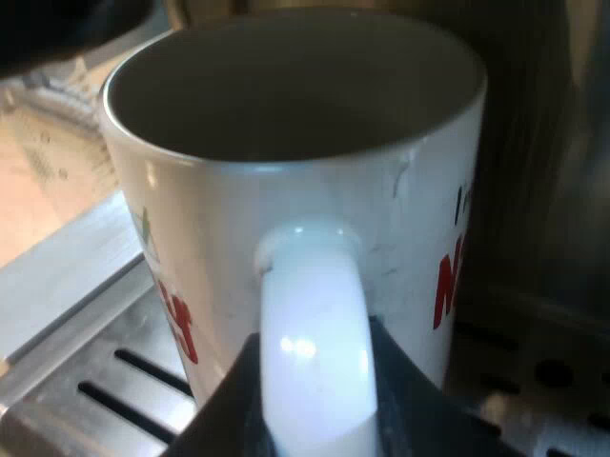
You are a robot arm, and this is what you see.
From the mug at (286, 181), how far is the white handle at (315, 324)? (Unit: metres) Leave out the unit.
0.026

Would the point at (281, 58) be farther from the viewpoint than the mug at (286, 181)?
yes

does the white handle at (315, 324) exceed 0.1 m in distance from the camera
no

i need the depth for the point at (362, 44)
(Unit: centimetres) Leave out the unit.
15.4

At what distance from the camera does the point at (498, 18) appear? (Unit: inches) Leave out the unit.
5.4

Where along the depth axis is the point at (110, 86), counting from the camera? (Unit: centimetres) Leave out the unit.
13.1

